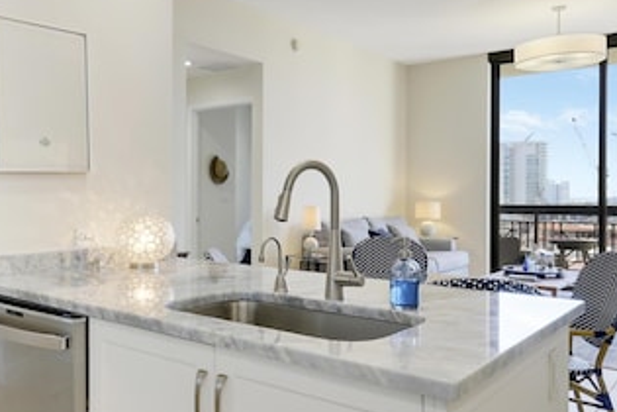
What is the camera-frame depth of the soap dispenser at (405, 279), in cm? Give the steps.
Edges: (408, 240), (402, 309)
Real span parallel to the image plane ≈ 18.9 cm
Span in pixels = √((408 - 402)² + (309 - 240)²) = 69 px
Focal length ≈ 620 px
Distance = focal length · real span / span in pixels = 620 · 18.9 / 69 = 169.8 cm
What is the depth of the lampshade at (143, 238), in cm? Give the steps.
Edges: (118, 242), (175, 242)
Real span parallel to the image plane ≈ 22.3 cm
Span in pixels = 175 - 118 = 57 px
Distance = focal length · real span / span in pixels = 620 · 22.3 / 57 = 242.6 cm
